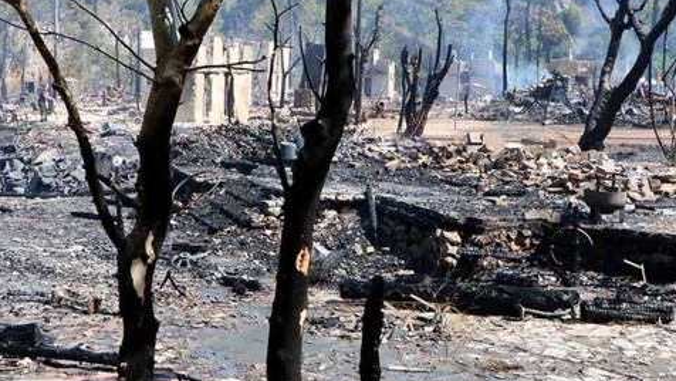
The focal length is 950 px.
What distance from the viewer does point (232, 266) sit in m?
11.2

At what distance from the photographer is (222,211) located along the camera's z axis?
13405mm

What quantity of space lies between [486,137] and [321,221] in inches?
378

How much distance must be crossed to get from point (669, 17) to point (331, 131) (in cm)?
1510

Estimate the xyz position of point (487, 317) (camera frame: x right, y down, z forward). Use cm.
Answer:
(139, 118, 887)

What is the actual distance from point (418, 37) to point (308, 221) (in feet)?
221

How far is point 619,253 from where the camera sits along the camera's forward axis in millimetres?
10729

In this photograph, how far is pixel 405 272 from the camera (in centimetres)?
1109

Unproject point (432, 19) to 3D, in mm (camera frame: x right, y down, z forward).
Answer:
(7669, -13895, 76874)

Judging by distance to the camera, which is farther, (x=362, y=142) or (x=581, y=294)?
(x=362, y=142)

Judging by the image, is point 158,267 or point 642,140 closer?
point 158,267

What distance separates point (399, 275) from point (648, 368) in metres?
3.83

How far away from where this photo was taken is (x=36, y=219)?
13998 millimetres

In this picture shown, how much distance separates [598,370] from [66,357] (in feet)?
12.9

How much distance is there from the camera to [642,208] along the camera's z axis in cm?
1236

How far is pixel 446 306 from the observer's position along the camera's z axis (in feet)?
27.5

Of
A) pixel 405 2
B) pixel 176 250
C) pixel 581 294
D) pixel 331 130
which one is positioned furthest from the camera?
pixel 405 2

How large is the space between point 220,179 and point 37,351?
26.3 feet

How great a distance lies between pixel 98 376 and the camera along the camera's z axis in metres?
5.59

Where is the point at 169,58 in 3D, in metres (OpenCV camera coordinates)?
(-0.47, -0.37, 2.66)

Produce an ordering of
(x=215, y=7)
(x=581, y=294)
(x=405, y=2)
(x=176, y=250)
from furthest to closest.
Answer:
(x=405, y=2), (x=176, y=250), (x=581, y=294), (x=215, y=7)

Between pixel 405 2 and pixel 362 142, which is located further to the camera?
pixel 405 2

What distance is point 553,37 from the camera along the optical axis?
5872 centimetres
